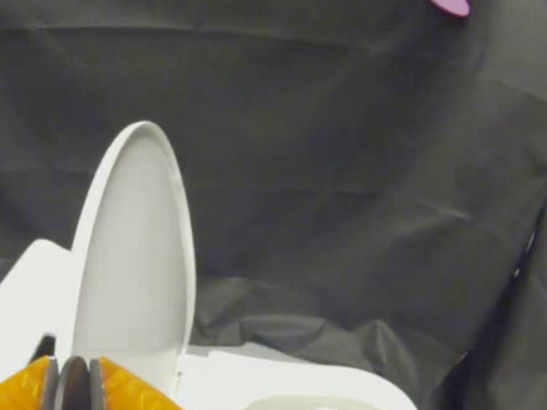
[request] What depth would a depth sensor at the camera report for point 205,309?
A. 124.7 cm
B. 67.6 cm
[reply] A
[request] checking depth order, point 144,74 or point 338,283 nearer the camera?
A. point 338,283
B. point 144,74
[reply] B
[request] Could you check which is nearer to the camera, point 90,49 or point 336,226?
A. point 336,226
B. point 90,49
[reply] B
[request] Quick one: depth of point 295,162?
A. 96.5 cm
B. 332.2 cm
C. 179.1 cm
[reply] A
[request] What depth does the camera see point 151,23 at?
A. 35.3 cm
B. 153.5 cm
C. 73.6 cm
D. 16.9 cm
[reply] C
[request] How far is point 336,226 located from point 205,309?
A. 51.8 cm
B. 24.8 cm
C. 5.7 cm
D. 11.9 cm
[reply] A
